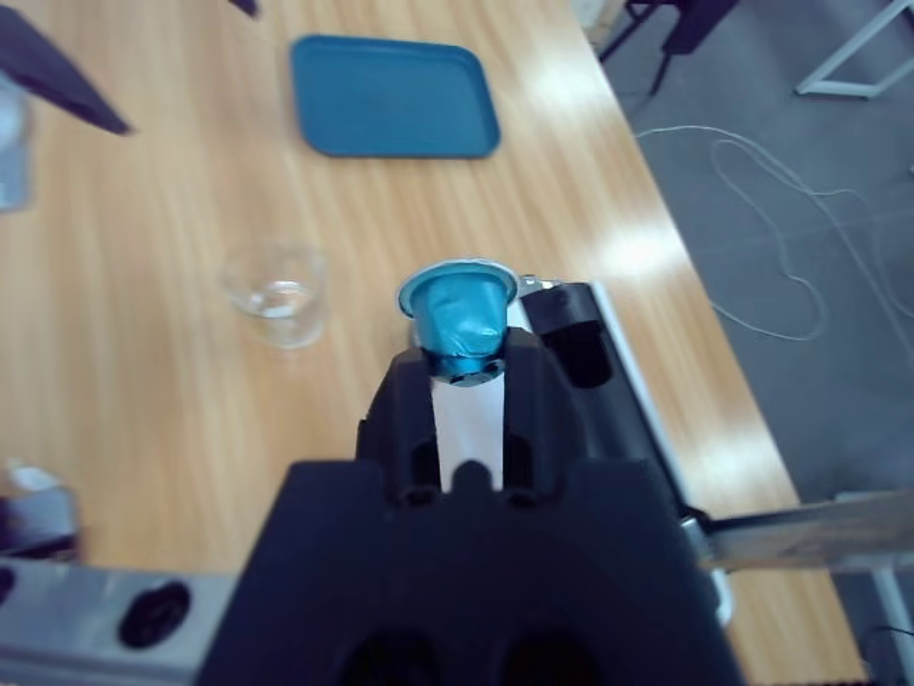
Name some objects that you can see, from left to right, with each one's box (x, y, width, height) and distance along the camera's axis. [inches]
1. clear glass cup: [221, 237, 106, 112], 16.2 in
2. blue tray: [291, 36, 209, 121], 19.7 in

